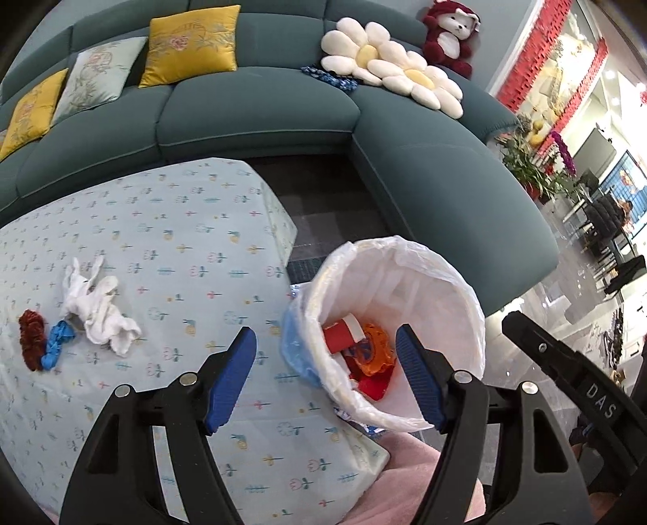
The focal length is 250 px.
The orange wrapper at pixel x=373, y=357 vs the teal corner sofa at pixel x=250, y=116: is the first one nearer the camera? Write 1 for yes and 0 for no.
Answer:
1
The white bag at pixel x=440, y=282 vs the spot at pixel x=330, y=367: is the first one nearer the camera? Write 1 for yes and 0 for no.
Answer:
0
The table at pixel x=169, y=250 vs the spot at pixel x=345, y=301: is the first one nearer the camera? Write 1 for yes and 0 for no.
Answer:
1
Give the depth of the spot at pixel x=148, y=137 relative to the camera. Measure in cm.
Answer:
Depth: 55.2 centimeters.
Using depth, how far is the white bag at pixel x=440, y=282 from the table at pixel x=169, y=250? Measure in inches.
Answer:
I get 15.2 inches.
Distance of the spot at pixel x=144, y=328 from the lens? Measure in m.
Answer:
It's roughly 0.227 meters from the lens.
